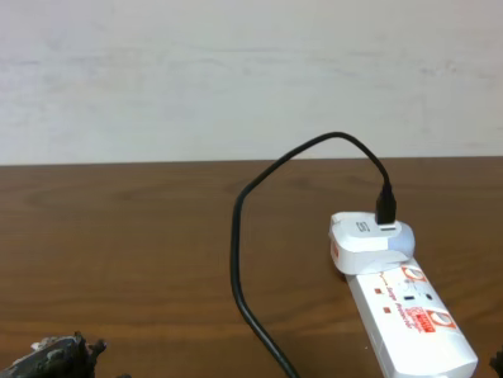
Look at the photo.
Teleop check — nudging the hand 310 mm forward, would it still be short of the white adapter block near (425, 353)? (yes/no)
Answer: no
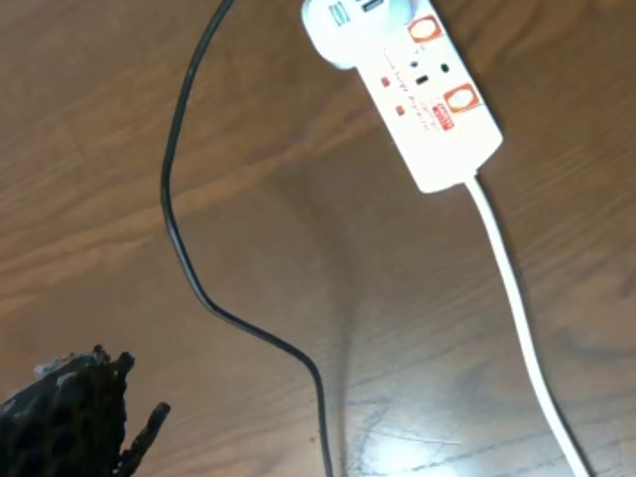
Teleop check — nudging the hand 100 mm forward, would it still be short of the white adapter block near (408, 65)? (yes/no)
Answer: yes
